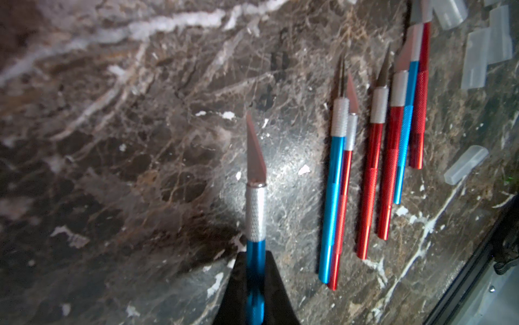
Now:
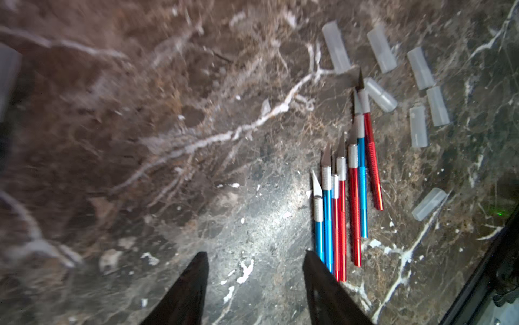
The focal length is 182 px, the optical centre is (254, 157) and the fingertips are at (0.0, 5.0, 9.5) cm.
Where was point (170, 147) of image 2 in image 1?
[94, 19]
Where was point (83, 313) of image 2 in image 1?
out of view
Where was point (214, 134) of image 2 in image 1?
[189, 11]
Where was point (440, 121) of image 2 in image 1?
[500, 56]
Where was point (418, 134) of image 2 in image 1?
[476, 69]
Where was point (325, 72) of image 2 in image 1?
out of view
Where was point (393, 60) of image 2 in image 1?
out of view
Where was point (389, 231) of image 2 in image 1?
[418, 197]
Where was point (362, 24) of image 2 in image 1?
out of view
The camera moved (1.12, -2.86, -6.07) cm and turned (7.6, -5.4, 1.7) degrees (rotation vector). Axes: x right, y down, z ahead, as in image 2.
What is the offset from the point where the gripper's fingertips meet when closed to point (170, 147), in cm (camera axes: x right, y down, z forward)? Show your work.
Same point in image 1: (94, 19)
Lens distortion: small
Without the rotation = (94, 19) rotated by (-7.6, 5.4, -1.7) degrees = (130, 65)
Disparity in y = 65 - 147 = -82 px
Pixels from centre = 65 - 157 = -92 px
Depth = (focal length * move down - pixels from centre * move ahead) / disparity = (182 * (-2.86) - (-92) * (-6.07)) / (-82) = (-520.52 - 558.44) / (-82) = -1078.96 / (-82) = 13.2 cm
Right of the camera = (x - centre x) * depth / focal length = (170 - 254) * 13.2 / 182 = -6.1 cm
Down from the camera = (y - centre y) * depth / focal length = (147 - 157) * 13.2 / 182 = -0.7 cm
From the fingertips = (right, down, depth) - fingertips = (-6.1, -0.7, 13.2) - (0.0, 5.0, 9.5) = (-6.1, -5.7, 3.7) cm
If I closed now, would that point be between the fingertips? no
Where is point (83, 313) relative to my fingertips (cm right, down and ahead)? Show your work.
Same point in image 1: out of view, so can't triangulate
Depth by eye ~ 12.7 cm
Right of the camera ~ -12.0 cm
Down from the camera ~ 10.2 cm
From the fingertips = (right, down, depth) - fingertips = (-12.0, 10.2, 12.7) - (0.0, 5.0, 9.5) = (-12.0, 5.2, 3.2) cm
If I closed now, would that point be between the fingertips? no
